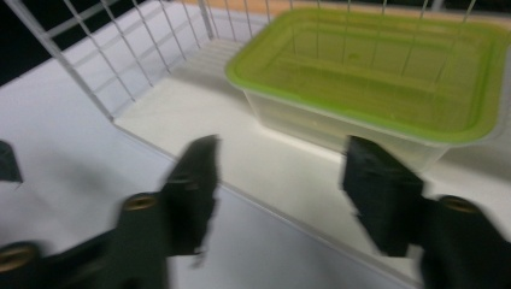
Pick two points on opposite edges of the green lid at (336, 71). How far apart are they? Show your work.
Real size ≈ 15.1 cm
Edges: (231, 62), (500, 86)
Apparent size = √((500 - 231)² + (86 - 62)²) = 270 px
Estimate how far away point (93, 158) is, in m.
0.24
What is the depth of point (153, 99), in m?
0.26
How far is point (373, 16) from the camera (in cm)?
20.2
